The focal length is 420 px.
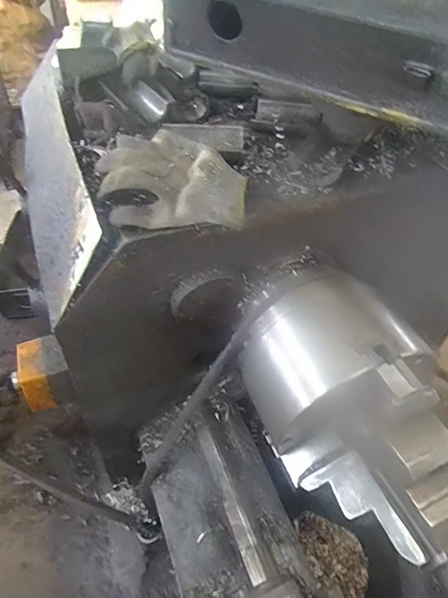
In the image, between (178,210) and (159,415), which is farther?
(159,415)

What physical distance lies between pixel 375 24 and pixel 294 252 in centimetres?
25.6

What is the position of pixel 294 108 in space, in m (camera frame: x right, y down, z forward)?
(0.100, -0.272, 0.590)

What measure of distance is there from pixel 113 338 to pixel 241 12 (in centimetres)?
39.6

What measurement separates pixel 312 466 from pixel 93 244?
33.2 cm

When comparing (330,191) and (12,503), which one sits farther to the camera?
(12,503)

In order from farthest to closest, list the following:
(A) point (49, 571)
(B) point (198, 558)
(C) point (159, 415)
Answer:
(A) point (49, 571), (C) point (159, 415), (B) point (198, 558)

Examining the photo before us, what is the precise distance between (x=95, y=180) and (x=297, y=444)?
0.377 meters

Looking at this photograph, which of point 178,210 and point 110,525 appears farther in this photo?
point 110,525

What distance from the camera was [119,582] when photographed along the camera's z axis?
4.043 ft

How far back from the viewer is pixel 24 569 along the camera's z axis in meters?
1.220

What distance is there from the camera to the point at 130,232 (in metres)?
0.431

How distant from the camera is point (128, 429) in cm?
69.7

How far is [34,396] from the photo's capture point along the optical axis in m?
0.580

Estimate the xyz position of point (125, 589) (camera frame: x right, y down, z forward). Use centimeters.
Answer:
(-27.4, 80.6, 123.1)

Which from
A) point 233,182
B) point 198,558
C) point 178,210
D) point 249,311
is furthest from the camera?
point 198,558

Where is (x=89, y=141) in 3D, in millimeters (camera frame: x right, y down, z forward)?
(-175, -206, 545)

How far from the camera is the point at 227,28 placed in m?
0.450

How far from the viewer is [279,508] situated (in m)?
0.571

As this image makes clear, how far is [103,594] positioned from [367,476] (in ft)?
3.678

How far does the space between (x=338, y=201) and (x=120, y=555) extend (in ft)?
3.978

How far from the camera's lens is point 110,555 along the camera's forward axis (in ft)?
4.129

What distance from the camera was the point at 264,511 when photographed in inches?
22.04
